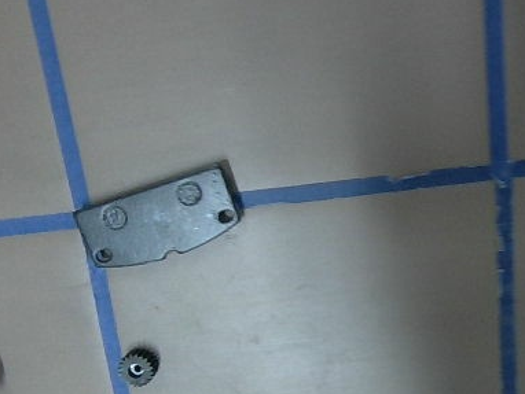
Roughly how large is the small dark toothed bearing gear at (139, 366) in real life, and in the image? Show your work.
Actual size ≈ 2.3 cm
Opposite edges: (118, 366), (158, 366)
Size in the image = 158 - 118 = 40 px
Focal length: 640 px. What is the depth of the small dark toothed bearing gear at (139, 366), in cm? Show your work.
Depth = focal length * actual size / size in the image = 640 * 2.3 / 40 = 36.8 cm
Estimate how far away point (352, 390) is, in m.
0.397
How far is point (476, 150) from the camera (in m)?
0.358
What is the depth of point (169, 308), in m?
0.384
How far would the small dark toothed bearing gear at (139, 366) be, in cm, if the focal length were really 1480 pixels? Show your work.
Depth = focal length * actual size / size in the image = 1480 * 2.3 / 40 = 85.1 cm
